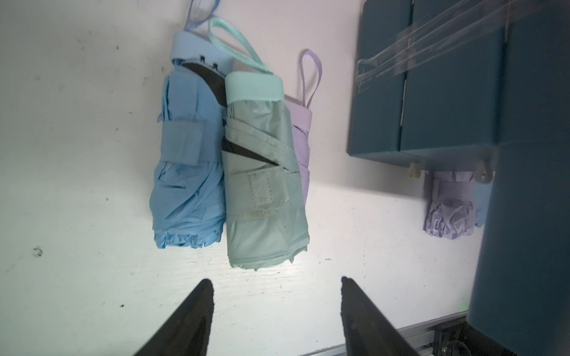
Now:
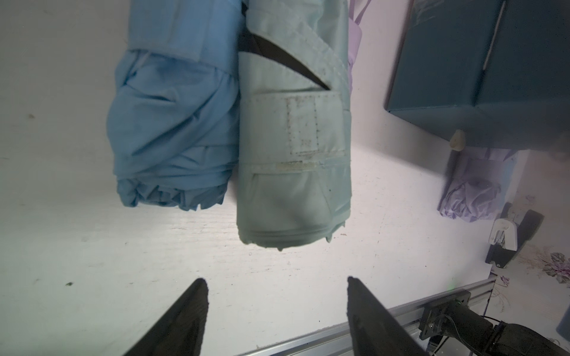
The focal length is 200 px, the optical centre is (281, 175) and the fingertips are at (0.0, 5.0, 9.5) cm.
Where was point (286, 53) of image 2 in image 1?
[247, 149]
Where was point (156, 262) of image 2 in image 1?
[177, 288]
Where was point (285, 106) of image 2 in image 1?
[248, 179]
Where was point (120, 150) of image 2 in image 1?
[157, 216]
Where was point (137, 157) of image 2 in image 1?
[166, 220]
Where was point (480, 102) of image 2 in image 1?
[402, 149]
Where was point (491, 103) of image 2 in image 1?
[409, 150]
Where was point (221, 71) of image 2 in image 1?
[212, 162]
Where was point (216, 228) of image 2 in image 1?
[219, 261]
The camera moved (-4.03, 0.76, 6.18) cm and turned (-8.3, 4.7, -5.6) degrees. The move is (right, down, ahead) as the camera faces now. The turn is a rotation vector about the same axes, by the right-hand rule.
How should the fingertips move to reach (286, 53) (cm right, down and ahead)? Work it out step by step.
In image 1: (247, 149)
Lens distortion: small, but non-square pixels can throw off triangulation
Depth by eye: about 9.5 cm
Right of the camera: about 0.3 cm
Down from the camera: about -5.4 cm
Offset = (right, down, depth) - fingertips = (0.3, -5.4, 9.5) - (0.0, 5.0, 9.5) = (0.3, -10.4, 0.0) cm
If I closed now, would that point be between the fingertips? no
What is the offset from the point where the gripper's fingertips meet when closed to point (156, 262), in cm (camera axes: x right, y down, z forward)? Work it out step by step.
In image 1: (177, 288)
Lens distortion: small, but non-square pixels can throw off triangulation
Depth by eye: about 14.4 cm
Right of the camera: about -9.0 cm
Down from the camera: about 5.8 cm
Offset = (right, down, depth) - fingertips = (-9.0, 5.8, 14.4) - (0.0, 5.0, 9.5) = (-9.0, 0.8, 4.9) cm
If I closed now, would that point be between the fingertips? no
